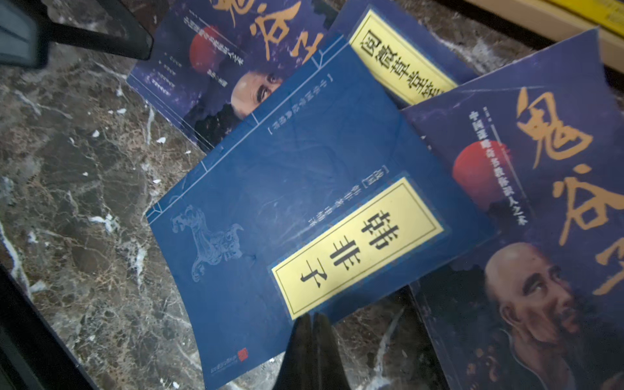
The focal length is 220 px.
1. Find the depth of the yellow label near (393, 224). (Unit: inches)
It's 4.4 inches away.
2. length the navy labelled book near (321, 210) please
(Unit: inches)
7.2 inches.
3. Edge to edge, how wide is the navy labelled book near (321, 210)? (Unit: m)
Probably around 0.127 meters.
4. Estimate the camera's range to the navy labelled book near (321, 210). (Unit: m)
0.127 meters, roughly.
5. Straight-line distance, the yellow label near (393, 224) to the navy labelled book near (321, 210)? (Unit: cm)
It comes to 3.9 centimeters.
